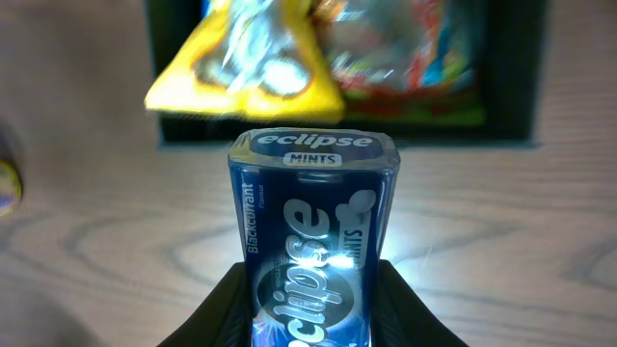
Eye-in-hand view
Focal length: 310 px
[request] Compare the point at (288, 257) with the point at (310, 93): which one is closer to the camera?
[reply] the point at (288, 257)
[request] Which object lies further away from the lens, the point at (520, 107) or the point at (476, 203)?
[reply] the point at (476, 203)
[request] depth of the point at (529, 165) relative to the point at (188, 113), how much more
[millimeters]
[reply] 35 mm
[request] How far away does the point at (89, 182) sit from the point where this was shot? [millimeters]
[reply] 290 mm
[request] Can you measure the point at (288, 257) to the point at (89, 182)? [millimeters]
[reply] 291 mm
